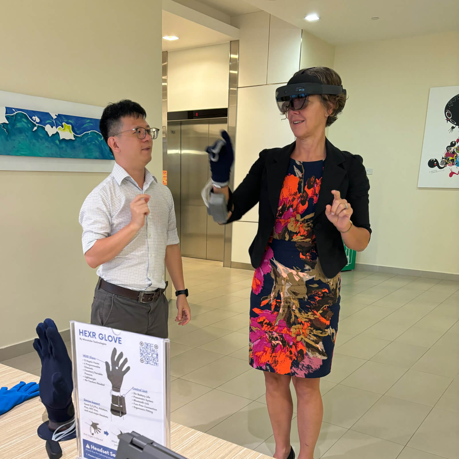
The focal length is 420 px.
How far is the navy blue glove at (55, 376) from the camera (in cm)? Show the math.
Edge pixels: (48, 318), (61, 422)
Physical size ≈ 24.3 cm
Size in pixels = sqrt((61 - 48)^2 + (422 - 318)^2) = 105 px
Distance from the camera = focal length * physical size / size in pixels = 420 * 24.3 / 105 = 97.2 cm
